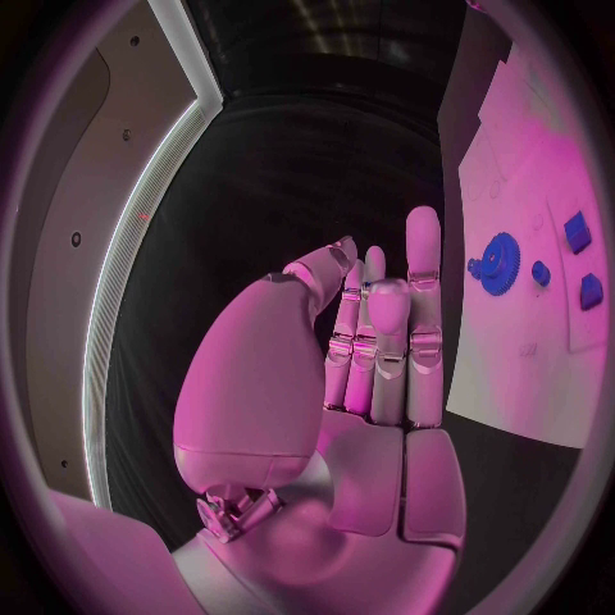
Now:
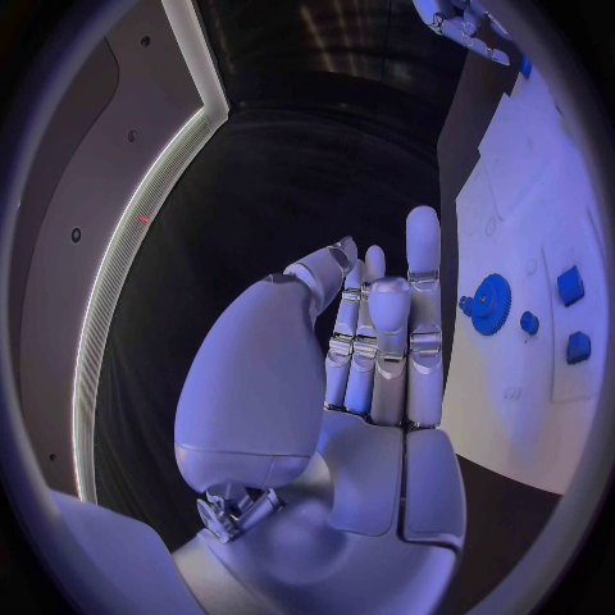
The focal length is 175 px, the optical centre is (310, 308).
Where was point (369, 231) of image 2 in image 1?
[372, 211]
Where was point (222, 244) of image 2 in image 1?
[223, 231]
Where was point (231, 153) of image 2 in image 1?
[228, 142]
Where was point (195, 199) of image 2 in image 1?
[194, 191]
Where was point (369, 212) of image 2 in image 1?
[371, 189]
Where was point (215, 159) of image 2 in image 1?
[212, 150]
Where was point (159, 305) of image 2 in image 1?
[163, 299]
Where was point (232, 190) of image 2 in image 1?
[231, 178]
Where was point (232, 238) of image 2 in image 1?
[233, 225]
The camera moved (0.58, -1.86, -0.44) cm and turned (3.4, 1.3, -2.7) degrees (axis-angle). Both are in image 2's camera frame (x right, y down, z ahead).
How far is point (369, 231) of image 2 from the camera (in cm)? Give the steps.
In image 1: (372, 211)
Lens distortion: too large to triangulate
Estimated depth ≈ 61.8 cm
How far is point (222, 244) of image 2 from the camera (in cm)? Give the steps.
In image 1: (223, 231)
Lens distortion: too large to triangulate
Estimated depth ≈ 71.4 cm
